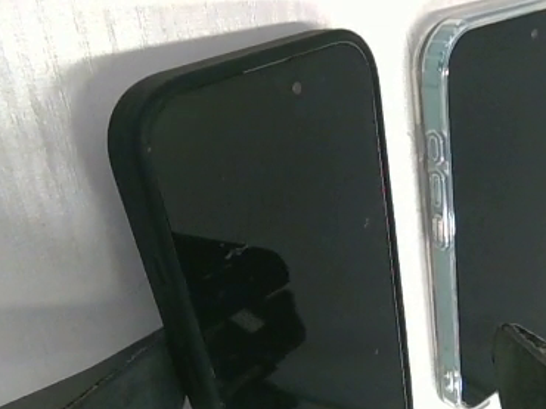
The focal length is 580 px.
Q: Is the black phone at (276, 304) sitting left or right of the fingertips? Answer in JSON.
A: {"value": "left"}
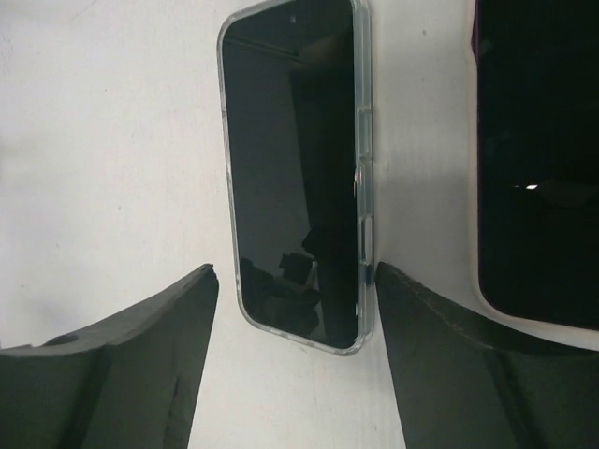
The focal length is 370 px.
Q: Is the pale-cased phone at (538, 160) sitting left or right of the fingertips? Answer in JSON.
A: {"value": "right"}
